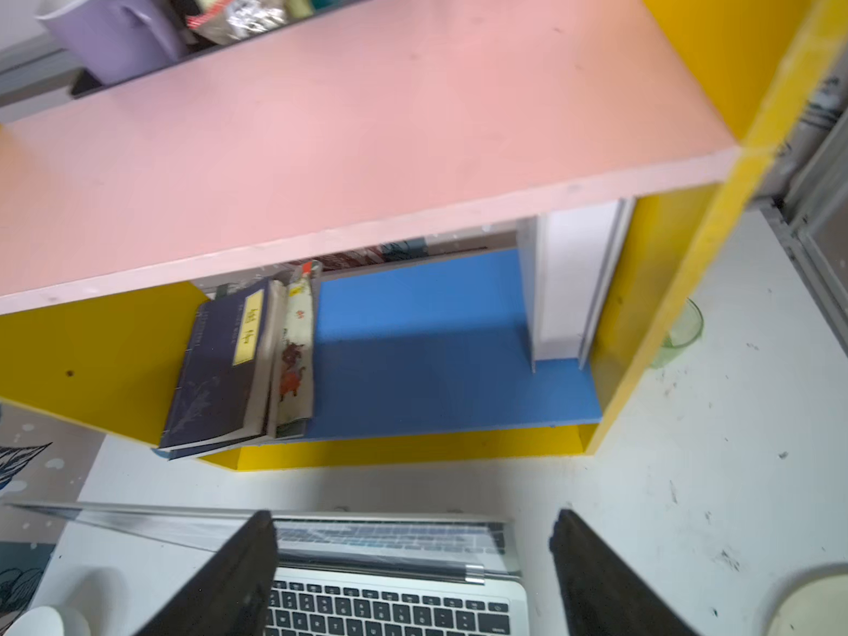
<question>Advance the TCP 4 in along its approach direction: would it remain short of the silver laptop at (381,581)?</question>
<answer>Yes.</answer>
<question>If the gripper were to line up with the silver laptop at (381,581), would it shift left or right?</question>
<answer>Left, as far as I can tell.</answer>
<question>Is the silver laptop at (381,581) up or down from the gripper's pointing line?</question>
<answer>It's down.</answer>
